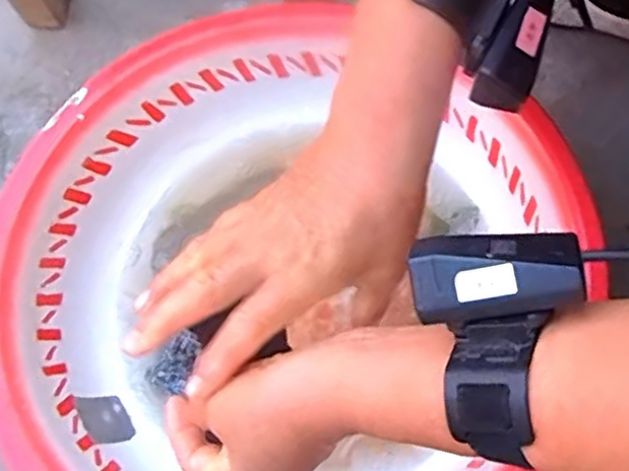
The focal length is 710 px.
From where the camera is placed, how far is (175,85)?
55.1 centimetres

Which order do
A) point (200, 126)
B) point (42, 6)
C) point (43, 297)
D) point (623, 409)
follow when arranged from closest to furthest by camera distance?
1. point (623, 409)
2. point (43, 297)
3. point (200, 126)
4. point (42, 6)

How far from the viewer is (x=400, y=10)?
34.6 cm

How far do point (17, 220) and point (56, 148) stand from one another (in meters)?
0.057

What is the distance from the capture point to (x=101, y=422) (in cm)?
50.7

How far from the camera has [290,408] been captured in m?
0.336

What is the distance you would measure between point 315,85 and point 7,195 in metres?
0.244

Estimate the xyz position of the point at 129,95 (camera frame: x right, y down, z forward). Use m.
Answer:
(-0.131, -0.100, 0.538)

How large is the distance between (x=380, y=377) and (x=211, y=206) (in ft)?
1.049

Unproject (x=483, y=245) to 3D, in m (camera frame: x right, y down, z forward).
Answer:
(0.070, 0.004, 0.287)

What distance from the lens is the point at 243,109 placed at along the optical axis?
0.593 meters

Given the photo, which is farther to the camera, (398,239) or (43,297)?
(43,297)

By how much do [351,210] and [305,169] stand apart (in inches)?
1.57

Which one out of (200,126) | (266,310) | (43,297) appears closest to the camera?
(266,310)

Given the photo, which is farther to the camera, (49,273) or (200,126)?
(200,126)

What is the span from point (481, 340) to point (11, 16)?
0.605 meters

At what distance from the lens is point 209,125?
591 millimetres

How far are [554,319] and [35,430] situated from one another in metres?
0.336

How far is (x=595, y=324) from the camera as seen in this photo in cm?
27.0

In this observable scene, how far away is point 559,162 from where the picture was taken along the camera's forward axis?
46.9cm

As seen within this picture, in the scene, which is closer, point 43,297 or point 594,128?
point 43,297

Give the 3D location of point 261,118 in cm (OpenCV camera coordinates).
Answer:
(-4.1, -9.6, 59.7)

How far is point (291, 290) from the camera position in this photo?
0.350 meters
